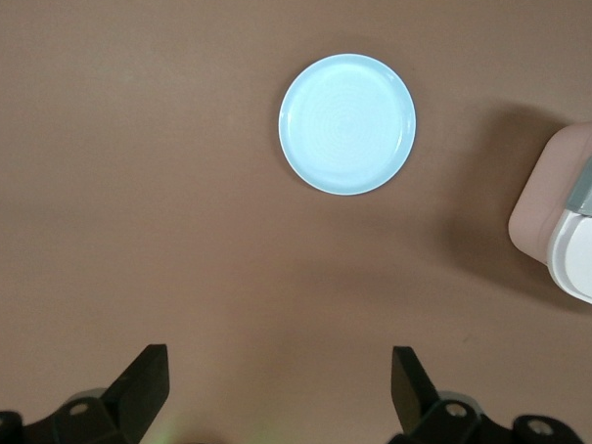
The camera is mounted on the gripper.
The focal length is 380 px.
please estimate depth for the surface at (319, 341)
About 59.7 centimetres
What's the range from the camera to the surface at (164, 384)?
About 15.0 centimetres
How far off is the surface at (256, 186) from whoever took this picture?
About 54.5 centimetres
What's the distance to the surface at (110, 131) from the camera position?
About 52.5 centimetres
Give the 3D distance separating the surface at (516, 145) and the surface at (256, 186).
About 38.0 centimetres
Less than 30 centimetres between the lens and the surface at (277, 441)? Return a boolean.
False
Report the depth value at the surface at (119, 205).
About 54.7 centimetres
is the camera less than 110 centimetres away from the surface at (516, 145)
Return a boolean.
True
